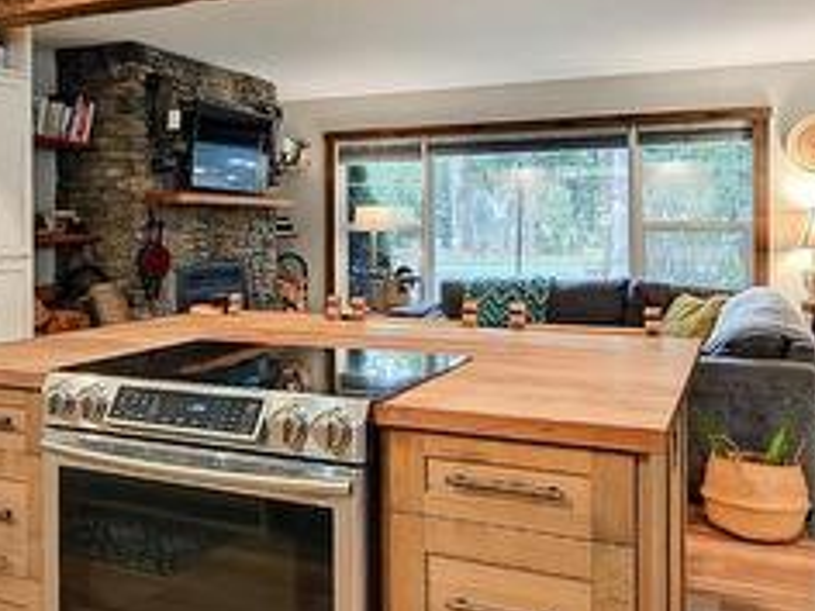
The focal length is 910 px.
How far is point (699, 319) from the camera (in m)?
4.887
